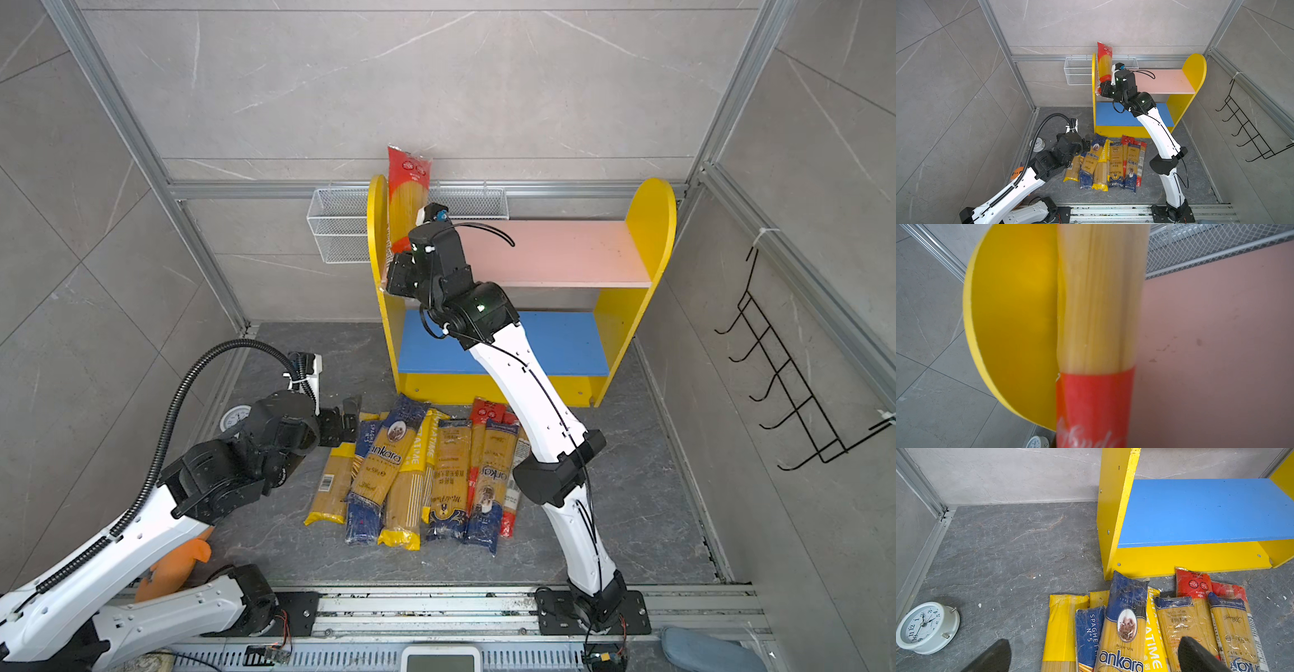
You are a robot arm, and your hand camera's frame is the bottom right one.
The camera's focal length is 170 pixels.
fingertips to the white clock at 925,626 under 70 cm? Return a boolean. true
